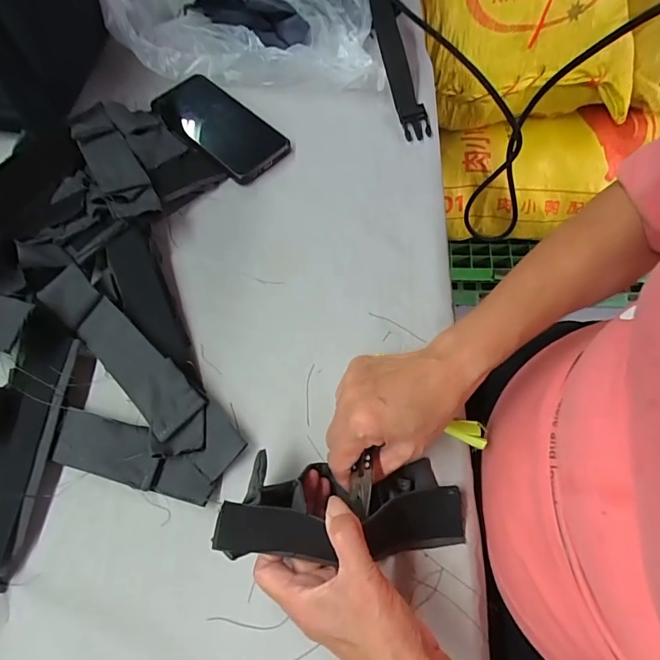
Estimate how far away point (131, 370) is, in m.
0.364
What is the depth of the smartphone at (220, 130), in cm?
48.6
